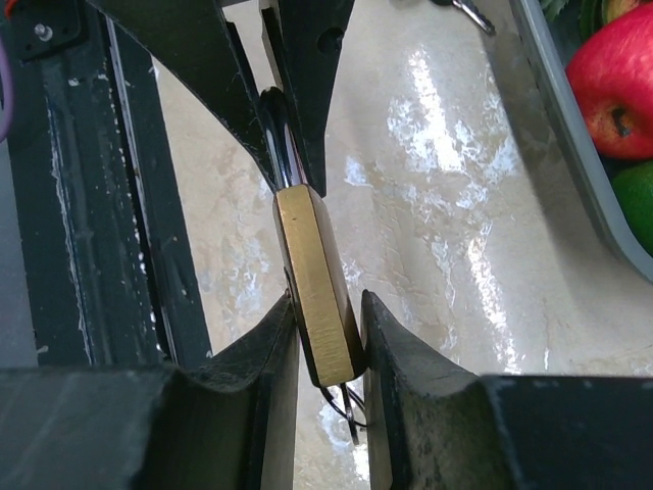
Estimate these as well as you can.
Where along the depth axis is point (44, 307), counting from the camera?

33.0 centimetres

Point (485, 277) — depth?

26.4 centimetres

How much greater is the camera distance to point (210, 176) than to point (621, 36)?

12.1 centimetres

